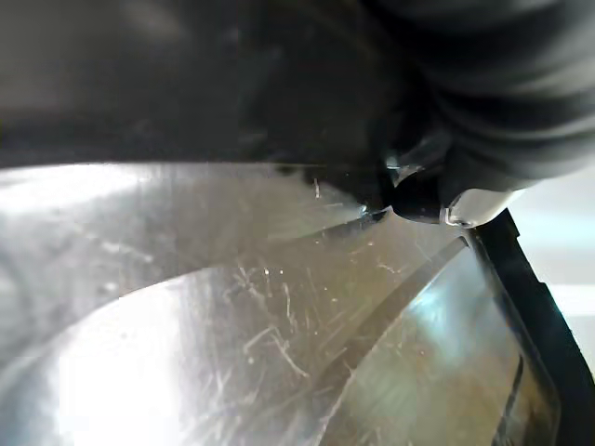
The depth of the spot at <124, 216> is 6.8 cm.
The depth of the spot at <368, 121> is 9.8 cm.
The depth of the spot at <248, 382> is 7.9 cm.
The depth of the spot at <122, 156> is 7.0 cm.
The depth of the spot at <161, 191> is 7.6 cm.
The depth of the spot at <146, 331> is 6.5 cm.
